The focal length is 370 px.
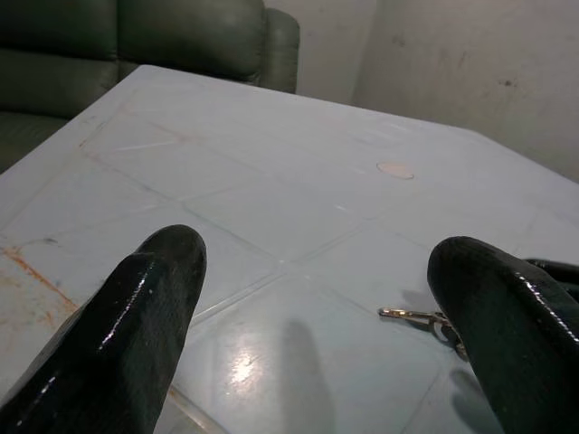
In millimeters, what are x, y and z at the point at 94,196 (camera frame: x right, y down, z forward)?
(-147, -13, 272)

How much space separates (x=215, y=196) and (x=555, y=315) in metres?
0.273

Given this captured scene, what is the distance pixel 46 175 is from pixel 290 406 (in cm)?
25.1

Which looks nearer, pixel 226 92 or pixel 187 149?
pixel 187 149

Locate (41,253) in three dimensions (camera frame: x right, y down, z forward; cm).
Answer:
(-14.2, 2.2, 20.7)

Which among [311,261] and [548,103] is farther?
[548,103]

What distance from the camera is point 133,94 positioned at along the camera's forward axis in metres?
0.524

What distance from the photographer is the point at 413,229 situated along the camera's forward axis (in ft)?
1.102

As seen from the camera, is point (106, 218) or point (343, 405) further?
point (106, 218)

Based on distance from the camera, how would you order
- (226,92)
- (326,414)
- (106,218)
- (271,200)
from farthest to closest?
(226,92), (271,200), (106,218), (326,414)

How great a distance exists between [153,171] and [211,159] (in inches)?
2.65

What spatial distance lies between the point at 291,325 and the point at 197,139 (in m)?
0.286

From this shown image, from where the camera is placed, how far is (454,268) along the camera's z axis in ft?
0.304

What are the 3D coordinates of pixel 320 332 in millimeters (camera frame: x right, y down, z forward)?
(15, 64, 200)

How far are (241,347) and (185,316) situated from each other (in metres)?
0.101

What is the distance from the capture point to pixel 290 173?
39.2cm

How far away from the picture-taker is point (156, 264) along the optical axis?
7.5 centimetres

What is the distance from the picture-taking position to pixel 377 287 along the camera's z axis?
0.246 meters

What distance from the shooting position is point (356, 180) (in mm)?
415

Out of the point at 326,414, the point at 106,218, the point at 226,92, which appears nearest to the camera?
the point at 326,414

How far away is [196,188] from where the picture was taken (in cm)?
31.8

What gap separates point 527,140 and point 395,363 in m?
0.845

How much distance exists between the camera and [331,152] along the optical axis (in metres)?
0.488
